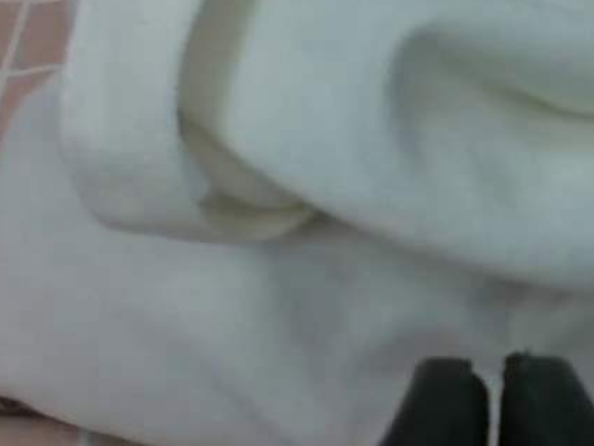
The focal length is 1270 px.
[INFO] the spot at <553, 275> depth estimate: 0.19 m.
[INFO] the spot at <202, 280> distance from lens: 0.25 m.
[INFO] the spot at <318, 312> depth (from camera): 0.24 m.
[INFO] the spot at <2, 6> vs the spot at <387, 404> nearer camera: The spot at <387, 404>.
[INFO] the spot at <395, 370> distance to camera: 0.24 m.
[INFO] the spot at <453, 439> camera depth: 0.10 m.
